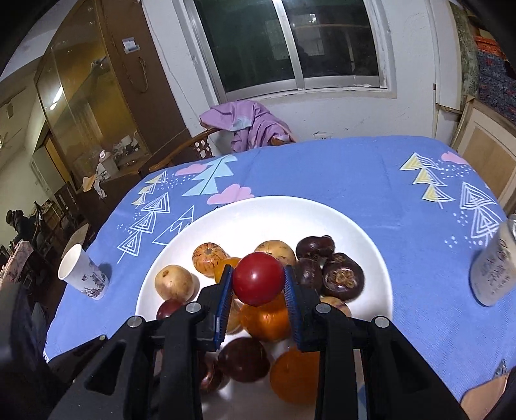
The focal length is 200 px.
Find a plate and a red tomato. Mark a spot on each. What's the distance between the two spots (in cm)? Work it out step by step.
Plate: pixel (239, 226), depth ≈ 25.0 cm
Red tomato: pixel (258, 276), depth ≈ 10.3 cm
Gap in the image plane ≈ 3.3 cm
Depth gap = 25.0 - 10.3 = 14.7 cm
Total distance = √(gap in the image plane² + depth gap²) = √(3.3² + 14.7²) = 15.1 cm
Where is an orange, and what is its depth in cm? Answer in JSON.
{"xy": [294, 373], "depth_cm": 9.7}
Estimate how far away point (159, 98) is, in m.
0.938
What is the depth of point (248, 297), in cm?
10.3
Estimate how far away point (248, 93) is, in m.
1.118
